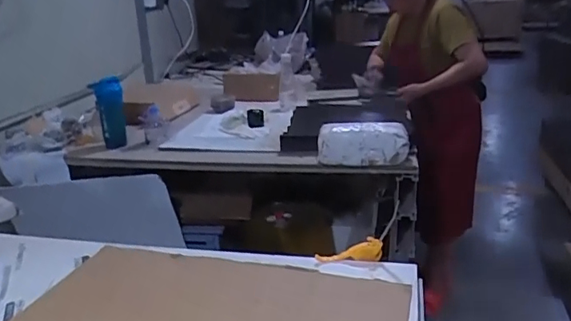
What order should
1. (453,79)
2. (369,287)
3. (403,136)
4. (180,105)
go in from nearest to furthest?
(369,287), (403,136), (453,79), (180,105)

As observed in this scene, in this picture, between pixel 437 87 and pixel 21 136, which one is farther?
pixel 437 87

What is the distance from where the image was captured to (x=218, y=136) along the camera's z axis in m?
1.851

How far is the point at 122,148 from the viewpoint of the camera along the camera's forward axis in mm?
1788

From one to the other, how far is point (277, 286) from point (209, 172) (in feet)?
2.678

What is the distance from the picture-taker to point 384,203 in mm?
1797

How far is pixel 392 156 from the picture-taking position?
147.4 cm

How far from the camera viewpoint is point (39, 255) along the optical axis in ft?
3.576

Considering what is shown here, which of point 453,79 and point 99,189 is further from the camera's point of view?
point 453,79

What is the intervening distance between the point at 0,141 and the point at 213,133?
0.717m

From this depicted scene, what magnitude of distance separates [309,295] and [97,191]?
1.032 metres

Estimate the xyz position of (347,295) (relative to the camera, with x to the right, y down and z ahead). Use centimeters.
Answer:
(11.1, 24.3, 92.0)

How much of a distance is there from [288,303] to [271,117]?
1226mm

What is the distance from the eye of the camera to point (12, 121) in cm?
179.6

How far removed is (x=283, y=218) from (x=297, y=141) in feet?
0.927

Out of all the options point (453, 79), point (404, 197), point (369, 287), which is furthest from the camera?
point (453, 79)

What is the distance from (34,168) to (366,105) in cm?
141.8

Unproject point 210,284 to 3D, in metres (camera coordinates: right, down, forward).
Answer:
(-0.140, 0.233, 0.964)

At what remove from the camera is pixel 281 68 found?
7.405 ft

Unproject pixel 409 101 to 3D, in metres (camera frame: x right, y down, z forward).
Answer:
(0.545, -0.261, 2.251)

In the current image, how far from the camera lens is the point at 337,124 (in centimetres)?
156.1

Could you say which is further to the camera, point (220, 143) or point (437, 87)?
point (437, 87)

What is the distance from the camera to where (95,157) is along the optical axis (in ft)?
5.703
